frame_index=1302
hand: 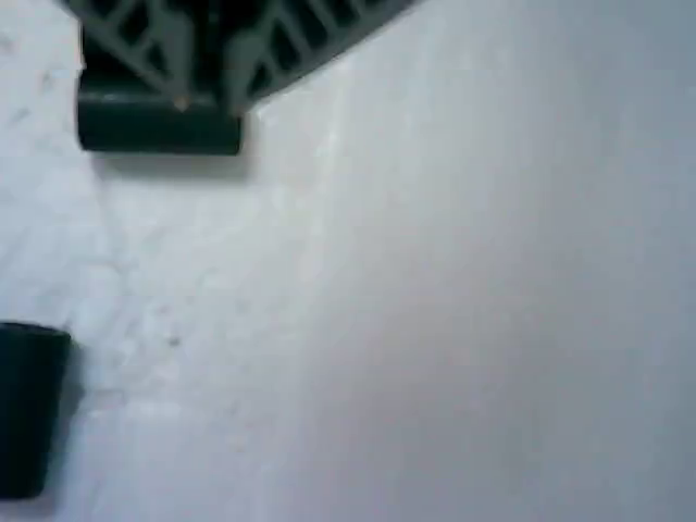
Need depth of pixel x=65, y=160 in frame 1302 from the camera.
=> 9.3 in
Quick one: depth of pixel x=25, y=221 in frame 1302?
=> 9.4 in
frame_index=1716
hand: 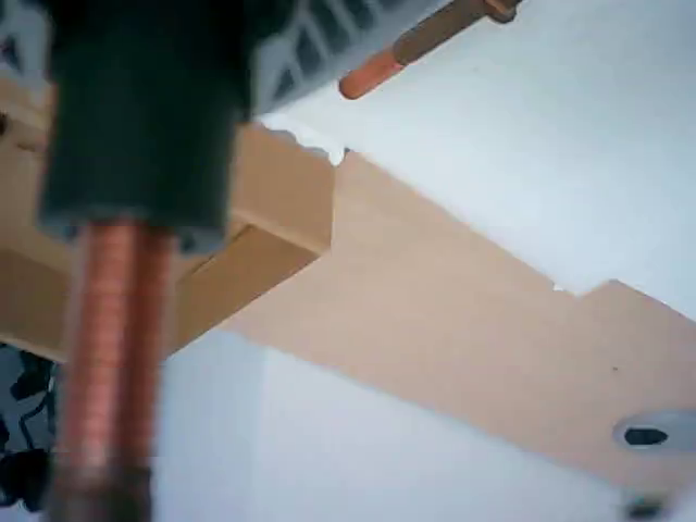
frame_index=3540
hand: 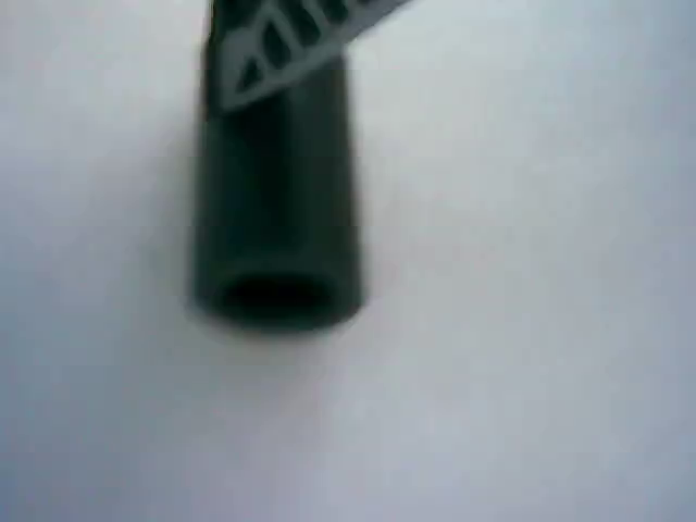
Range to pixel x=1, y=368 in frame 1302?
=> 8.4 in
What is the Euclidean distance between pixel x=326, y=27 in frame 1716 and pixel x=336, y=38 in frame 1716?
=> 0.1 in
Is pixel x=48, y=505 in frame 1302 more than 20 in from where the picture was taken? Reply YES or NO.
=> NO
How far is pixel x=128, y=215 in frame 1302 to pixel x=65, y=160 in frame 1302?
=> 1.5 in
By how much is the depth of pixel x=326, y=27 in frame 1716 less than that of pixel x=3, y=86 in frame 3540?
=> 1.9 in
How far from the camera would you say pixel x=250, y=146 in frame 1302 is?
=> 9.3 in
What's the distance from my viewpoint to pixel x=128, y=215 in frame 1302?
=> 9.4 in
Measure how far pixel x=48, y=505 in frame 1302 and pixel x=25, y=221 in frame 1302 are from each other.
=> 5.8 in
